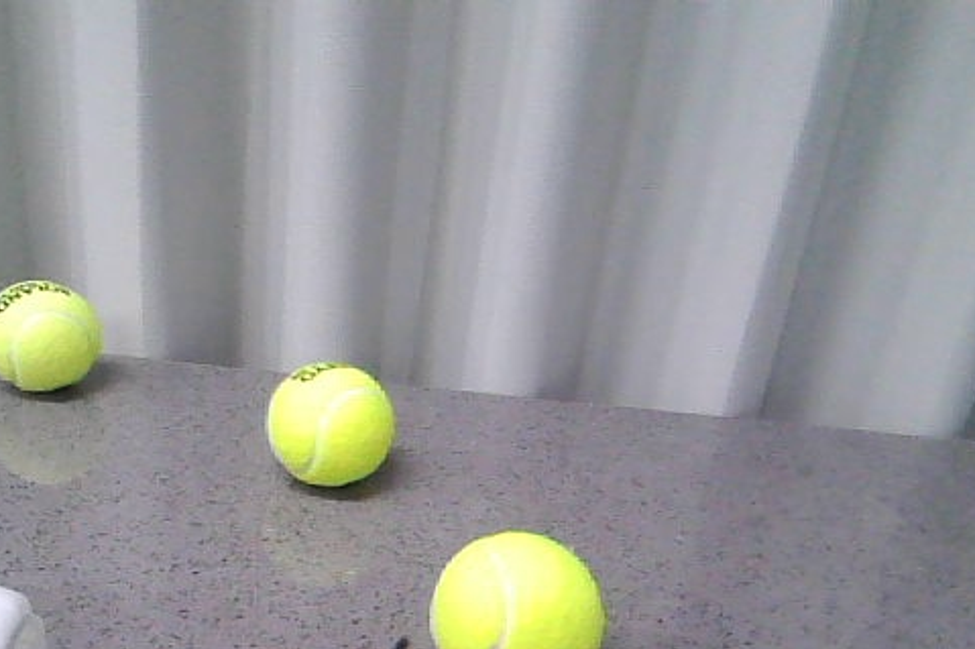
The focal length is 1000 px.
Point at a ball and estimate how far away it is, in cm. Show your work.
Location: (518, 619)
Opposite edges: (430, 617), (603, 617)
Size in the image = 603 − 430 = 173 px
True size ≈ 6.6 cm
Distance from the camera = focal length × true size ÷ size in the image = 1000 × 6.6 ÷ 173 = 38.2 cm
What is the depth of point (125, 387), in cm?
64.1
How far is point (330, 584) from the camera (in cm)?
46.4
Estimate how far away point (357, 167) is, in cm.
62.1
